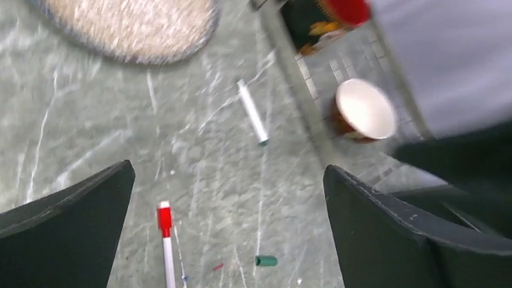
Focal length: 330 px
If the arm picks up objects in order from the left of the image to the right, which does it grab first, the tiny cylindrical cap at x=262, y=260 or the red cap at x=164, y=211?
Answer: the red cap
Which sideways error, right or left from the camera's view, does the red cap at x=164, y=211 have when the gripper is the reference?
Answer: left
